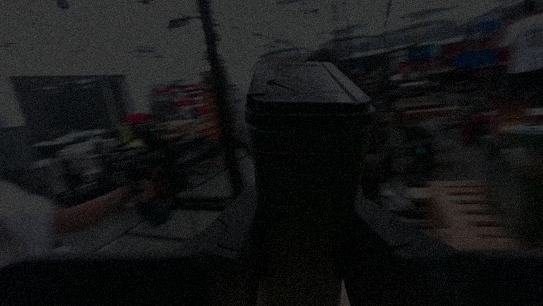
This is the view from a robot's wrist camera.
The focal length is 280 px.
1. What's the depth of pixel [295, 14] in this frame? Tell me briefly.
It's 3.68 meters away.
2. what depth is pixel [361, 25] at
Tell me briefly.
Maybe 3.50 meters.
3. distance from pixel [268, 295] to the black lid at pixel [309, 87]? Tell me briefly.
Estimated: 0.07 meters.
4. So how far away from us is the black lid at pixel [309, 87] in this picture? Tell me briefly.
0.07 meters or so.
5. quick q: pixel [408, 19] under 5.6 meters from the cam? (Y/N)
Y
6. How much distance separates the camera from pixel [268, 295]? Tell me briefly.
I'd say 0.09 meters.
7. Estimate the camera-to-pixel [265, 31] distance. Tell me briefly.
About 3.81 meters from the camera.
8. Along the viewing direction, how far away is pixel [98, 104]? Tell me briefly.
Pixel [98, 104] sits about 3.43 meters away.
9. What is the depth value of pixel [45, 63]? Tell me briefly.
About 3.17 meters from the camera.
